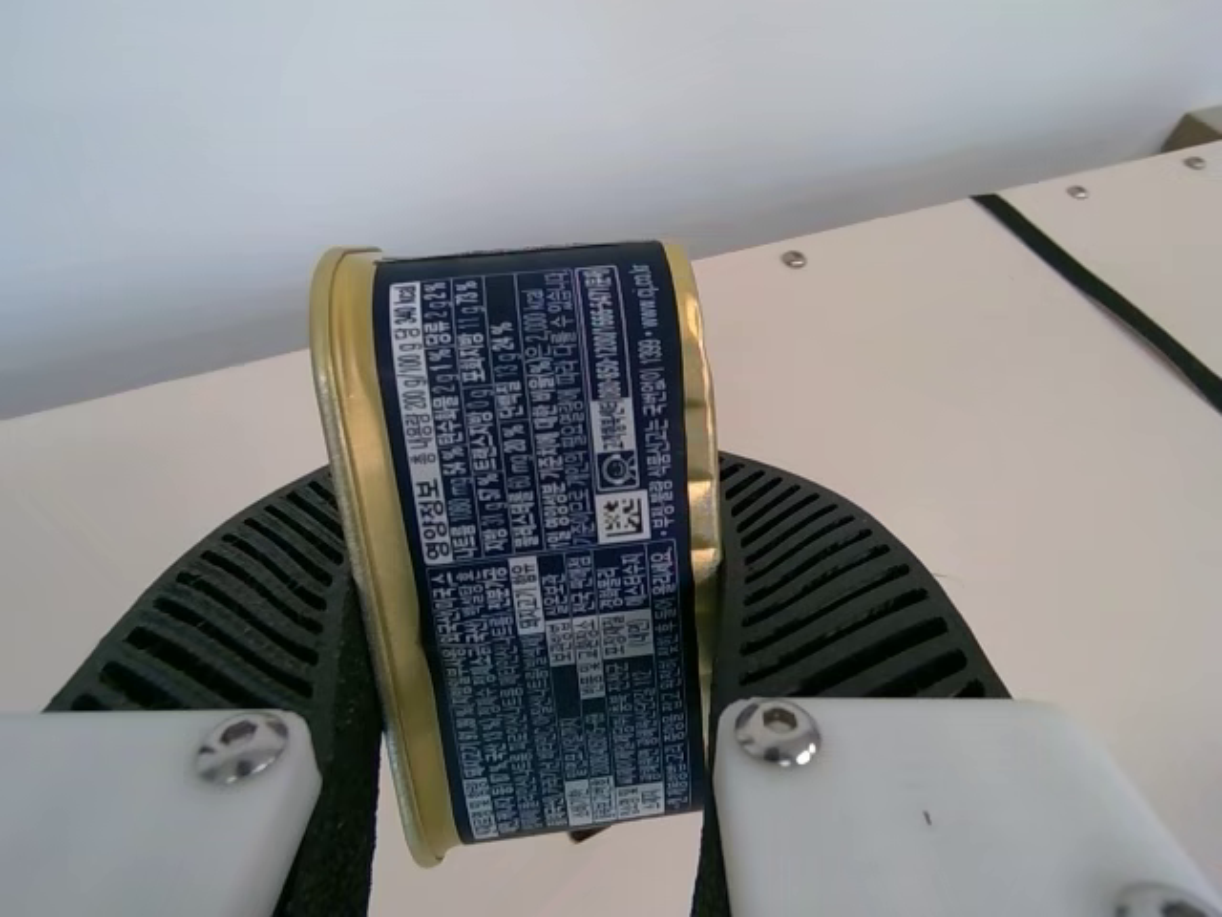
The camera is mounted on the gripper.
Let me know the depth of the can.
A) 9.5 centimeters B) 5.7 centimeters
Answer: A
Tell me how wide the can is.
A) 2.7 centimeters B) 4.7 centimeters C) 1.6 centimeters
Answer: B
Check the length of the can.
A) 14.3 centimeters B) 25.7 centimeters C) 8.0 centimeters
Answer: C
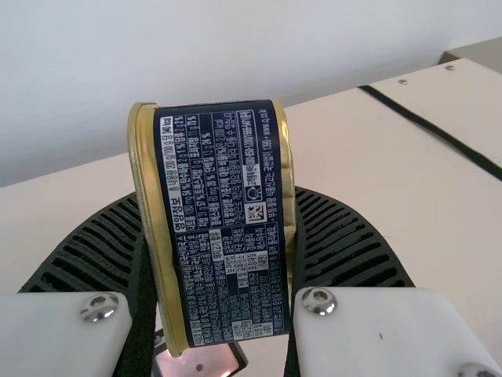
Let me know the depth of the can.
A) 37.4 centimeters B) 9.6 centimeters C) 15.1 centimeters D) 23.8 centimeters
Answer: B
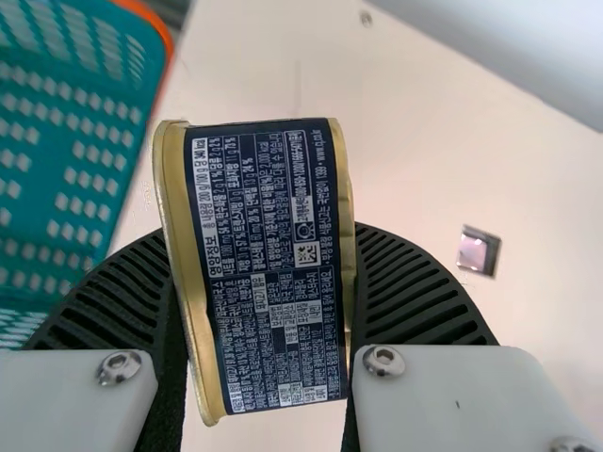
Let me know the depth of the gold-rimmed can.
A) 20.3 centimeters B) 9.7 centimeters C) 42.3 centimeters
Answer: B
